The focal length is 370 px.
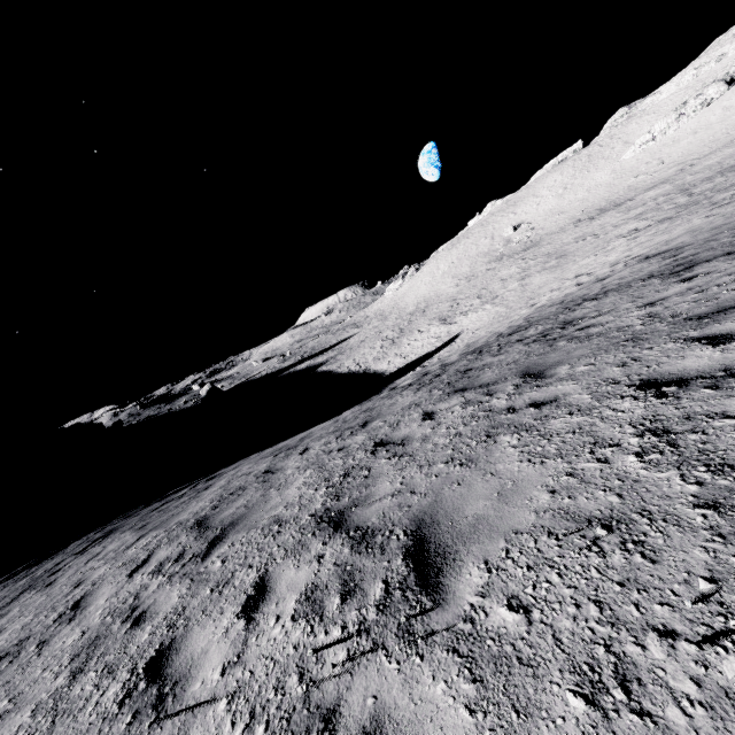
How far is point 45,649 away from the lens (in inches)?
203

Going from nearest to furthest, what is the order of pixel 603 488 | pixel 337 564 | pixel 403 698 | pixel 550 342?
pixel 403 698, pixel 603 488, pixel 337 564, pixel 550 342

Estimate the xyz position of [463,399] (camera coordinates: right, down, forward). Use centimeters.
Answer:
(177, 58, 680)

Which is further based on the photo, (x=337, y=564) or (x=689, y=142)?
(x=689, y=142)

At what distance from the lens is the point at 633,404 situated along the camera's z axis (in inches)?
149

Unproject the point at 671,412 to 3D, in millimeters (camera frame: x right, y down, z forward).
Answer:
(2777, 415, 3359)

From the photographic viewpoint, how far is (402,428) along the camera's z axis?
693 cm

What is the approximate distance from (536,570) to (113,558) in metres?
9.06

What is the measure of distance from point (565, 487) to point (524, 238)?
2560 inches

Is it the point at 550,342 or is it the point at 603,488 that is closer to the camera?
the point at 603,488

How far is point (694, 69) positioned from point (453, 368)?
79.1 m

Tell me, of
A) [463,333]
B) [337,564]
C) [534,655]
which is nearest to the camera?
[534,655]

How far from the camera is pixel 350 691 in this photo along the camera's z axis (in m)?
2.32

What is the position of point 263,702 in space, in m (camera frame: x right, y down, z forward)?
(-0.73, 2.35, 2.58)

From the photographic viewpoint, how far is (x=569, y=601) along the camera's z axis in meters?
2.16

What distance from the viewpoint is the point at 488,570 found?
2654 mm

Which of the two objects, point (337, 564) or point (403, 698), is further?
point (337, 564)

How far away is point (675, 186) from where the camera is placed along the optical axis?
3381 cm

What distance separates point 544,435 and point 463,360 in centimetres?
871

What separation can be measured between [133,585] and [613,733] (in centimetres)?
664

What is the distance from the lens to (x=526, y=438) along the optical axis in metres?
4.26

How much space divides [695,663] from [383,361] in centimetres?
4427

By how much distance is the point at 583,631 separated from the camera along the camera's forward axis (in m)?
1.97
